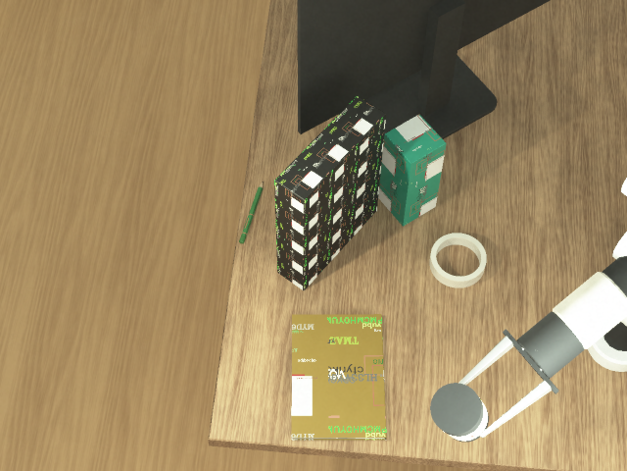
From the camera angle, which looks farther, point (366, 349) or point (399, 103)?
point (399, 103)

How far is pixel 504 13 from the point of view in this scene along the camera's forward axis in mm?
2205

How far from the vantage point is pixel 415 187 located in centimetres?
206.7

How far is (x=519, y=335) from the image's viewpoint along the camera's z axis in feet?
6.711

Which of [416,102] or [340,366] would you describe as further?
[416,102]

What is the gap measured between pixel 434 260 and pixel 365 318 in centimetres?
15.6

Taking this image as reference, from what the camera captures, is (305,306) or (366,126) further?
(305,306)

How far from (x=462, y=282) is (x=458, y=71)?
455 millimetres

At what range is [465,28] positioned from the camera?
216.7cm

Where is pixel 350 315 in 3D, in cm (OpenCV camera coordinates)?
(6.0, 13.1, 205.0)

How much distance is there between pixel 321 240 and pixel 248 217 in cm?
18.8

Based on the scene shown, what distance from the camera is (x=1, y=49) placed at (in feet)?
11.124

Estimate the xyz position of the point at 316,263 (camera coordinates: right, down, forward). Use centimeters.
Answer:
(0.6, 4.6, 205.9)

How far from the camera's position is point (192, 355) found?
291.8 centimetres

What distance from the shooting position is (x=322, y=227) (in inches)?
78.02

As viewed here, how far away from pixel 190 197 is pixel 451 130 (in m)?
1.063

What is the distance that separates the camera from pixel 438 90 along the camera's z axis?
7.280ft
